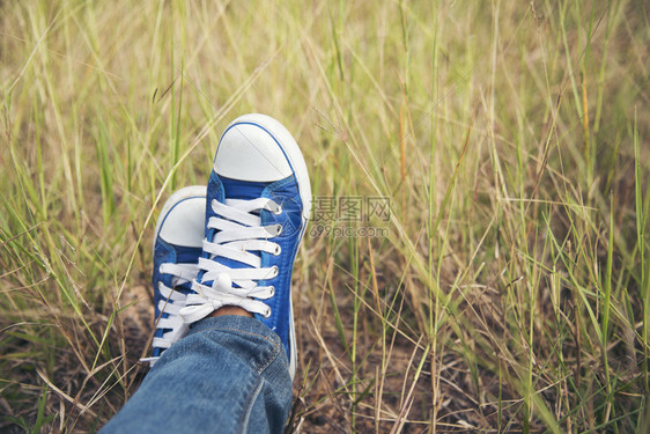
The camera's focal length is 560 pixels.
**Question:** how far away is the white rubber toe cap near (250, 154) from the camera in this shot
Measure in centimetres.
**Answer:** 53.4 centimetres

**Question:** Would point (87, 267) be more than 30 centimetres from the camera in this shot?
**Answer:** yes

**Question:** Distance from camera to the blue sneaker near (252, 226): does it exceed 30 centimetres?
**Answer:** yes

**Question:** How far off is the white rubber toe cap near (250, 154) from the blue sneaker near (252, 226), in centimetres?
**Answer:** 6.9 centimetres

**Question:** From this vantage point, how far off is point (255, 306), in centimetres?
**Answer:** 48.9 centimetres

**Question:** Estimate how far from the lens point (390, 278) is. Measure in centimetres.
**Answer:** 55.7 centimetres

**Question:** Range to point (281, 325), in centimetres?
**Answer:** 50.0 centimetres

